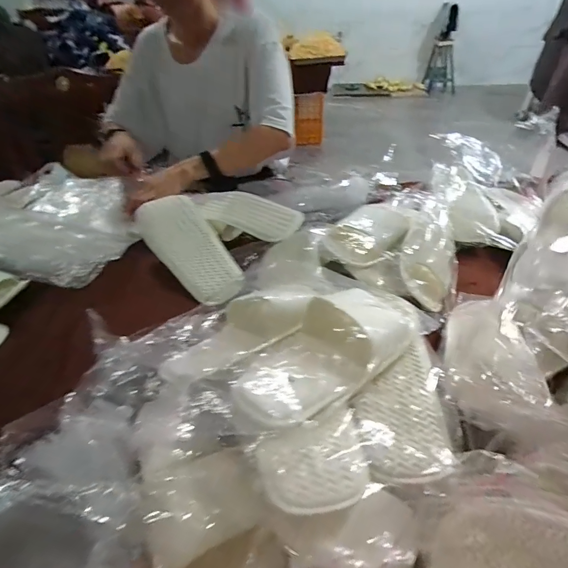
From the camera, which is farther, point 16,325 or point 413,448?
point 16,325

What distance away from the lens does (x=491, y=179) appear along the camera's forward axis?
2.489ft

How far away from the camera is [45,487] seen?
1.250 feet

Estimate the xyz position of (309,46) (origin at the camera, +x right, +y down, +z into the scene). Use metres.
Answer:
(0.157, -1.448, 2.297)

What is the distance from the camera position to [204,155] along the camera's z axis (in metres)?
0.801

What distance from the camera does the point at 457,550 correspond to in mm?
277

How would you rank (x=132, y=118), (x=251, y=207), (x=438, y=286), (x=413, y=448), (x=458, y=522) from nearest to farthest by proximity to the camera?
1. (x=458, y=522)
2. (x=413, y=448)
3. (x=438, y=286)
4. (x=251, y=207)
5. (x=132, y=118)

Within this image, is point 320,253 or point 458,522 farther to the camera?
point 320,253

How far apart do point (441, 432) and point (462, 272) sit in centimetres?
38.6

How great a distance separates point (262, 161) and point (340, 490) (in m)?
0.824

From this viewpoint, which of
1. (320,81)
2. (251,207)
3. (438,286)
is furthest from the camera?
(320,81)

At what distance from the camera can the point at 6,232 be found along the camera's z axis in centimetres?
68.9

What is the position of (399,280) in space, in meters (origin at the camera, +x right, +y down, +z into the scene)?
(0.163, -0.005, 0.533)

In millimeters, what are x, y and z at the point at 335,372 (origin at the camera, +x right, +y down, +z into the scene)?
(48, 83, 355)

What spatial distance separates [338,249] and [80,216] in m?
0.539

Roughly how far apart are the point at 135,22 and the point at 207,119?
1.367 m

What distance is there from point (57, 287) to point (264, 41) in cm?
65.5

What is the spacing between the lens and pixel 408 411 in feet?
1.207

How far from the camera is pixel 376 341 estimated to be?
0.378 m

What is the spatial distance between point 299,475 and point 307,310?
179 millimetres

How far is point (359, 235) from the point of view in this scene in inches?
23.29

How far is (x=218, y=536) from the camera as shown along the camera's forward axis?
0.317 meters

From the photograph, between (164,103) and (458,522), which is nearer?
(458,522)
